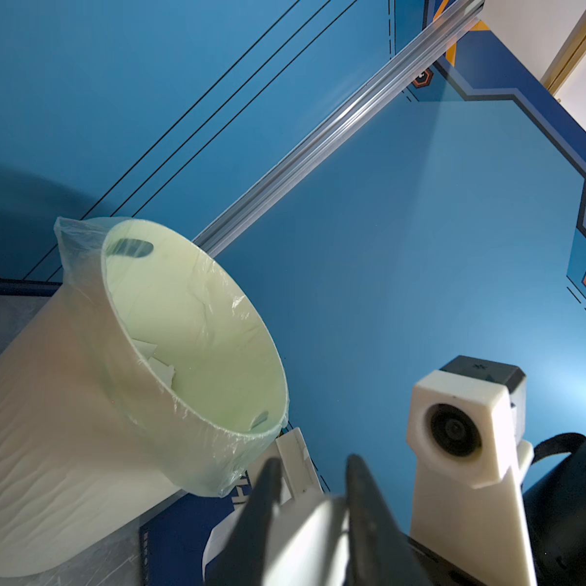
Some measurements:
Q1. Along the tool's pointing axis, how far past the tip is the cream waste bin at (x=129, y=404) (cm)? Reply in plain English.
A1. To be level with the cream waste bin, the gripper must still advance 11.9 cm.

Q2. Exercise: find the lateral displacement from the fingertips to the cream waste bin. Answer in cm. Reply in plain English.
A2. The lateral offset of the cream waste bin from the gripper fingertips is 13.9 cm left.

